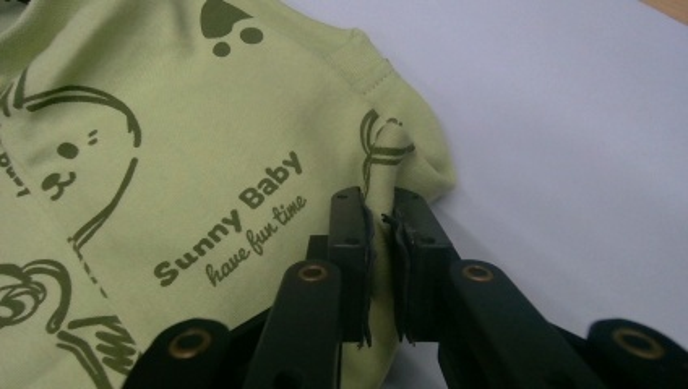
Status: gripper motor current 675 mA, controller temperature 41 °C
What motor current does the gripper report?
675 mA
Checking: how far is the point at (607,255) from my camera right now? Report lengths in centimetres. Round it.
11
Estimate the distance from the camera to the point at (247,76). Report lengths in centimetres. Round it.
10
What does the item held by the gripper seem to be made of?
soft fabric
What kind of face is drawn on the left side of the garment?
a cartoon animal face
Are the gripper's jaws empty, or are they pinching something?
pinching something
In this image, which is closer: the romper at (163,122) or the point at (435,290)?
point at (435,290)
